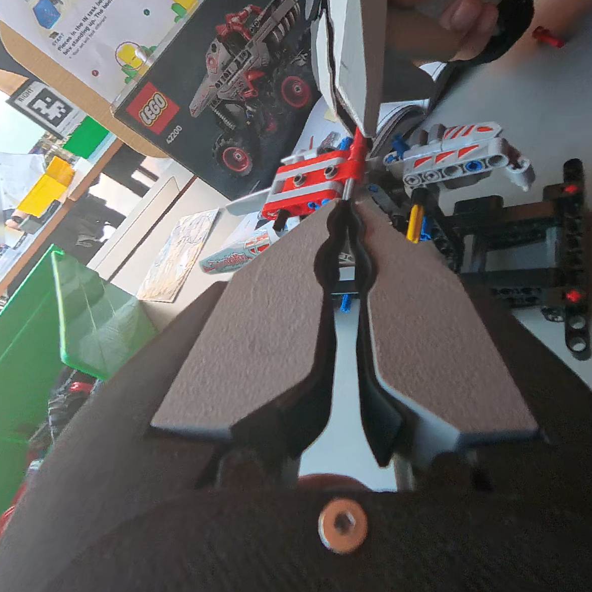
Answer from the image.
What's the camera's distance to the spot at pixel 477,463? 6.1 cm
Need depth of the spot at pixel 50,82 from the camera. 44.4 cm
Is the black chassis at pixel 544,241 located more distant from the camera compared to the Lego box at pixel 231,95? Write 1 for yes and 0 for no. 0
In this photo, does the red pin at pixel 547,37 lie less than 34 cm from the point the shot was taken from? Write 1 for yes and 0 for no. 1
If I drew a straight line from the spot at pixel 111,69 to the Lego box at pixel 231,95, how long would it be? 18.3 cm
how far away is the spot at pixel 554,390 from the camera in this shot 6.8 cm
